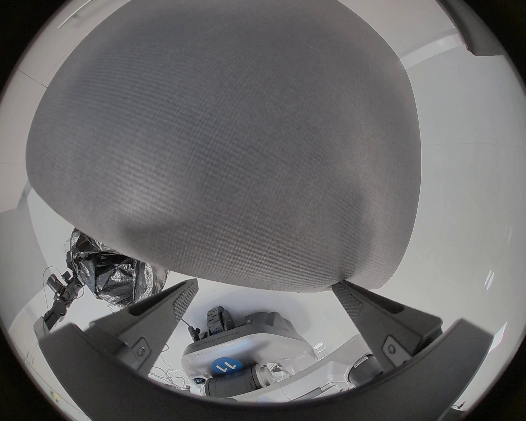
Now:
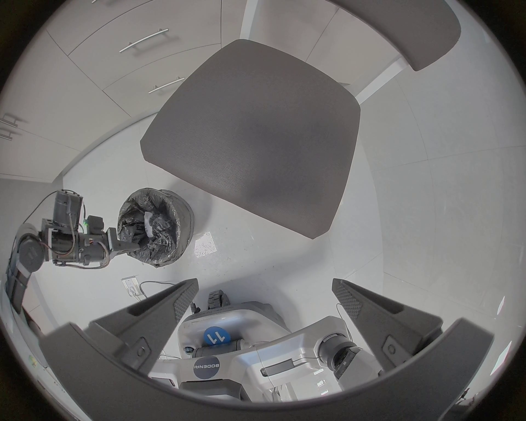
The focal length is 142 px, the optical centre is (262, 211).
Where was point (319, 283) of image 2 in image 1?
hidden
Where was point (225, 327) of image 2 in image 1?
[234, 355]
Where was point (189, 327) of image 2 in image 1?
[192, 359]
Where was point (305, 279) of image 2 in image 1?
hidden
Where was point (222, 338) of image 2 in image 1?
[233, 366]
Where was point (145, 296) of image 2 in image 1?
hidden
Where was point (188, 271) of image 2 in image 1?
hidden
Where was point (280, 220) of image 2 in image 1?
hidden
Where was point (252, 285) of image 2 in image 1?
[255, 295]
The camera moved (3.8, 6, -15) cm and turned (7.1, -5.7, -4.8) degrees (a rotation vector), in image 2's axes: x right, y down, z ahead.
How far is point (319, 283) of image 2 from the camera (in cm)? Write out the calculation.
Same point in image 1: hidden, so can't triangulate
Depth by eye ~ 73.7 cm
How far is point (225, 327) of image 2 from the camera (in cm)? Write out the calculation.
Same point in image 1: (234, 355)
Lens distortion: too large to triangulate
Depth by eye ~ 42.4 cm
